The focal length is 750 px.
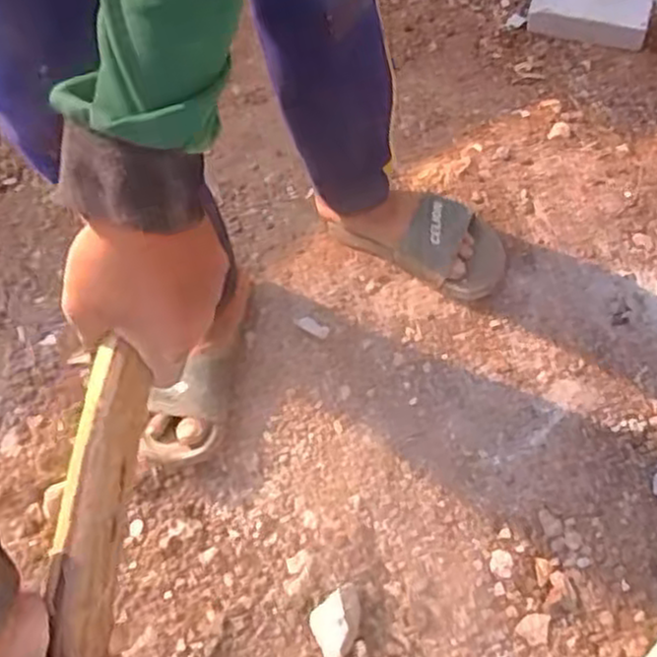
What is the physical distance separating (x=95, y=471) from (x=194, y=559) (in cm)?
45.1

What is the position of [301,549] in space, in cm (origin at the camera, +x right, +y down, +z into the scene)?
(-2.3, 24.0, 87.0)

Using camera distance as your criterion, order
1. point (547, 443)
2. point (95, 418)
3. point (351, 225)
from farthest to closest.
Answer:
point (351, 225) → point (547, 443) → point (95, 418)

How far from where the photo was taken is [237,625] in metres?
0.816

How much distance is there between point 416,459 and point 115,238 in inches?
21.83

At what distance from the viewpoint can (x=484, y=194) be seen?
1.018 meters

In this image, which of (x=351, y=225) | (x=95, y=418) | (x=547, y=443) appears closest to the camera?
(x=95, y=418)

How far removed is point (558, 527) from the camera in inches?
32.88

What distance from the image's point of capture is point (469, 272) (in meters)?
0.948

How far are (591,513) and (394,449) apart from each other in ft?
0.769

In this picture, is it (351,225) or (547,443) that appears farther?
(351,225)

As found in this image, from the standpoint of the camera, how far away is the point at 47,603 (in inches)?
17.24

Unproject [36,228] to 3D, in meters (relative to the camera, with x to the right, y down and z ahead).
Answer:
(-0.458, -0.167, 1.259)

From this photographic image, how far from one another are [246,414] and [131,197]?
0.575 metres

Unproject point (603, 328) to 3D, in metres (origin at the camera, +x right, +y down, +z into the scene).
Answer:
(0.346, -0.001, 0.907)

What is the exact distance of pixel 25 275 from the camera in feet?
3.913

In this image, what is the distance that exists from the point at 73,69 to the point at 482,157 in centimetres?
64.3

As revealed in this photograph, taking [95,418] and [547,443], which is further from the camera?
[547,443]

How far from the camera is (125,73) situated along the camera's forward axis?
1.258 ft

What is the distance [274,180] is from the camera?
1.164 metres

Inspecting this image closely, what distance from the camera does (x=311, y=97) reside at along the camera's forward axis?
76.8cm

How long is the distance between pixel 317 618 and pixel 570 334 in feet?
1.436
